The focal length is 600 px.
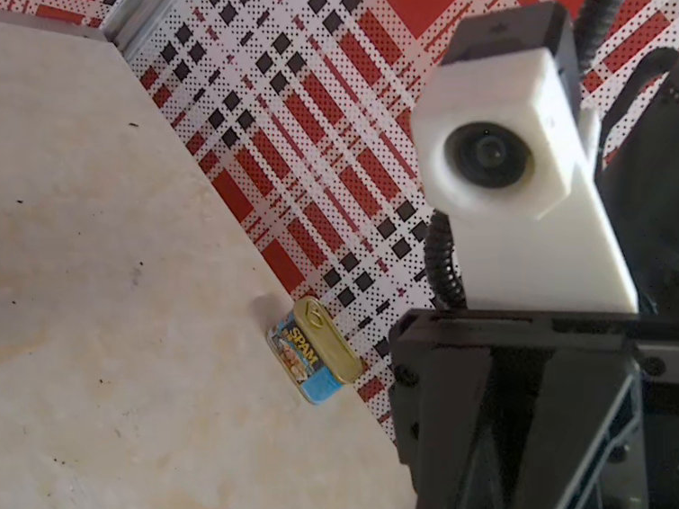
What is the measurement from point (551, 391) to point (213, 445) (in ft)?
1.427

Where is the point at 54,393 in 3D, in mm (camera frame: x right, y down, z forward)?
(-203, 94, 461)

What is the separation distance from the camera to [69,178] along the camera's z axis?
60.2 cm

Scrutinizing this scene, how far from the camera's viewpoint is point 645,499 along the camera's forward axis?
0.516 ft

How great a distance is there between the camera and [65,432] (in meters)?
0.451

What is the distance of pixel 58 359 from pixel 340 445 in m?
0.301

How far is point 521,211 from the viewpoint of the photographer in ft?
0.479

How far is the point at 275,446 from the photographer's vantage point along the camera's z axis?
0.589 metres

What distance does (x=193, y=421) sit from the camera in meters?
0.538

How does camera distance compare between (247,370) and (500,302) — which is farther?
(247,370)

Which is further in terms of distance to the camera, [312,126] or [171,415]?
[312,126]

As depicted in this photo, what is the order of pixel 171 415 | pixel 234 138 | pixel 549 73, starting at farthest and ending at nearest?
1. pixel 234 138
2. pixel 171 415
3. pixel 549 73

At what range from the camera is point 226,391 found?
1.914 ft

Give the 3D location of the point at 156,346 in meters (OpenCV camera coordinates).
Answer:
(-0.159, 0.076, 0.557)

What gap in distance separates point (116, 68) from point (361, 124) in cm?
31.0

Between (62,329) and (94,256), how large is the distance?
8.6cm

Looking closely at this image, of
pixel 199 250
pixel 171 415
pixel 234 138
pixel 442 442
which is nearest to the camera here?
pixel 442 442

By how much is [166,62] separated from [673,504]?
0.824 metres

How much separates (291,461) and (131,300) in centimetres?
20.5

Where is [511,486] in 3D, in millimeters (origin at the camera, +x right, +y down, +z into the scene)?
(46, 57, 158)

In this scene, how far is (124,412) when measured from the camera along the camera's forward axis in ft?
1.621

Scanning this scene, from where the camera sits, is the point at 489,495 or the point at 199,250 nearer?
the point at 489,495

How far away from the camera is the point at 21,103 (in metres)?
0.618
